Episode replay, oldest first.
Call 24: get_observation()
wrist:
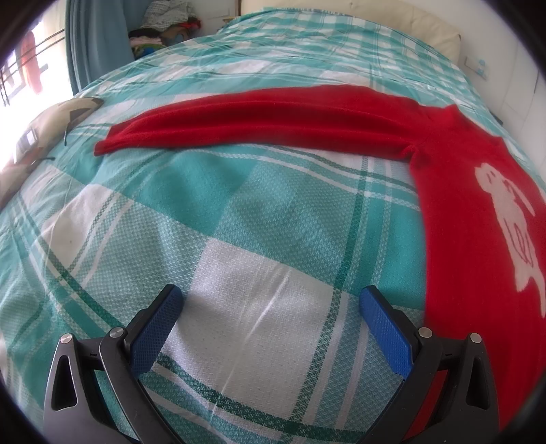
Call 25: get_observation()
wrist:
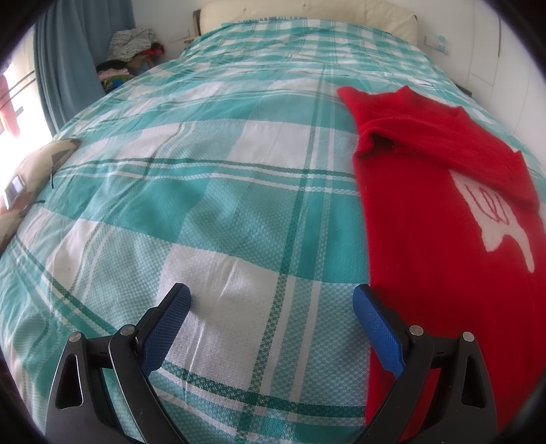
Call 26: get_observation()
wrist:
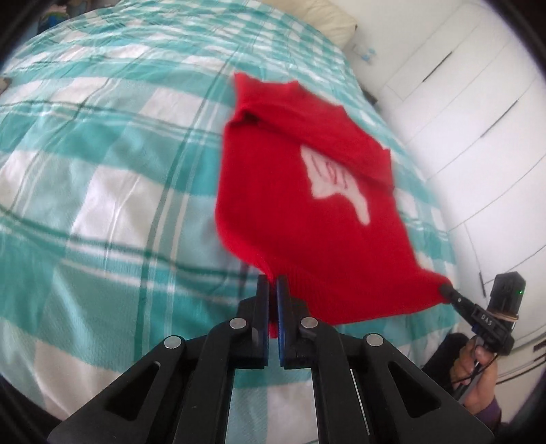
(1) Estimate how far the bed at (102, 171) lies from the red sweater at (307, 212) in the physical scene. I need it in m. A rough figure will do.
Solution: 0.22
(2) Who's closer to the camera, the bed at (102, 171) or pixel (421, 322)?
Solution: bed at (102, 171)
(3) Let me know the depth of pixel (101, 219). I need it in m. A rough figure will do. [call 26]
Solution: 0.13
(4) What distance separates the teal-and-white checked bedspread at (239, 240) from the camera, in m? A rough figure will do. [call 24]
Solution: 0.11
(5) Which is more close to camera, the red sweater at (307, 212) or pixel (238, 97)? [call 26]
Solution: red sweater at (307, 212)
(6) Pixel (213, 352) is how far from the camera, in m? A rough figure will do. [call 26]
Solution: 0.06
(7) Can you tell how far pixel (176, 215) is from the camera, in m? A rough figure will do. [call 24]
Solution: 0.12
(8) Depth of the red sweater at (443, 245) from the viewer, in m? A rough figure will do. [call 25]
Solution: 0.11
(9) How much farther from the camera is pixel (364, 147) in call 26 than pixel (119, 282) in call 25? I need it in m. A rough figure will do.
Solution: 0.27
